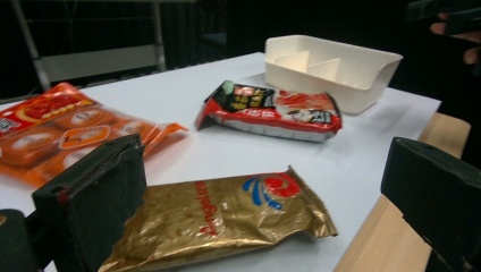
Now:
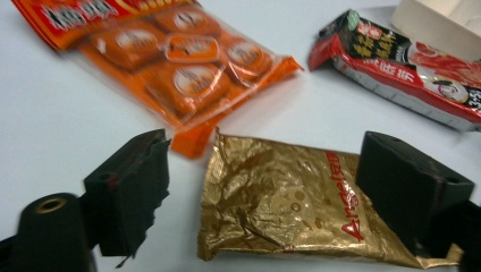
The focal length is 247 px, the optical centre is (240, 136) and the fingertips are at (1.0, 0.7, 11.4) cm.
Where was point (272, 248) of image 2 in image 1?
[136, 263]
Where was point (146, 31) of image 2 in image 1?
[45, 132]
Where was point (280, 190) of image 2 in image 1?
[149, 218]
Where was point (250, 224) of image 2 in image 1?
[123, 252]
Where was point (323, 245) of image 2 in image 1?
[182, 248]
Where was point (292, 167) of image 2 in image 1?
[162, 199]
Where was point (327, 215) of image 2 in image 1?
[187, 225]
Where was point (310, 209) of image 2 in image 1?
[172, 224]
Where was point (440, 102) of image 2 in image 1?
[294, 125]
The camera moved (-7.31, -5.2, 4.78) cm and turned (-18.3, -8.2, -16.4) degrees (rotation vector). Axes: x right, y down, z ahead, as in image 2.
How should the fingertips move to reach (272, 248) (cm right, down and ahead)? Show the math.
Same point in image 1: (136, 263)
Lens distortion: small
Without the rotation = (136, 263) rotated by (18.3, 8.2, 16.4) degrees = (165, 147)
Disparity in x = 165 − 272 = -107 px
Pixels from centre = 165 − 240 = -75 px
Depth = (focal length × move right − pixels from centre × move ahead) / disparity = (247 × (-7.31) − (-75) × 4.78) / (-107) = (-1805.57 − (-358.5)) / (-107) = -1447.07 / (-107) = 13.5 cm
Right of the camera = (x − centre x) × depth / focal length = (272 − 240) × 13.5 / 247 = 1.7 cm
Down from the camera = (y − centre y) × depth / focal length = (248 − 136) × 13.5 / 247 = 6.1 cm
Offset = (right, down, depth) − fingertips = (1.7, 6.1, 13.5) − (1.0, 0.7, 11.4) = (0.7, 5.4, 2.1) cm
Between the fingers? no
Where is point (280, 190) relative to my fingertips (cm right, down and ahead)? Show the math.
Same point in image 1: (149, 218)
Lens distortion: small
Without the rotation = (149, 218) rotated by (18.3, 8.2, 16.4) degrees = (183, 114)
Disparity in x = 183 − 280 = -97 px
Pixels from centre = 183 − 240 = -57 px
Depth = (focal length × move right − pixels from centre × move ahead) / disparity = (247 × (-7.31) − (-57) × 4.78) / (-97) = (-1805.57 − (-272.46)) / (-97) = -1533.11 / (-97) = 15.8 cm
Right of the camera = (x − centre x) × depth / focal length = (280 − 240) × 15.8 / 247 = 2.6 cm
Down from the camera = (y − centre y) × depth / focal length = (190 − 136) × 15.8 / 247 = 3.5 cm
Offset = (right, down, depth) − fingertips = (2.6, 3.5, 15.8) − (1.0, 0.7, 11.4) = (1.6, 2.8, 4.4) cm
Between the fingers? no
